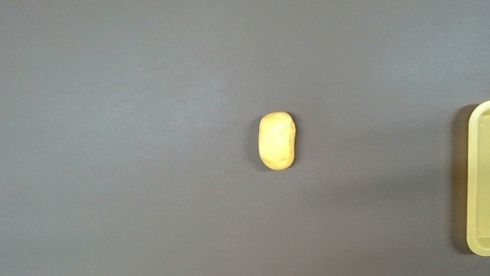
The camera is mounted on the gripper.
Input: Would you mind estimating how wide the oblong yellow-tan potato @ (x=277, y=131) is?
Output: 5.7 centimetres
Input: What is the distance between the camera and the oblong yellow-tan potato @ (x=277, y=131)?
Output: 54.7 centimetres
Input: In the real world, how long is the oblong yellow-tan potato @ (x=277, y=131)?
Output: 9.3 centimetres
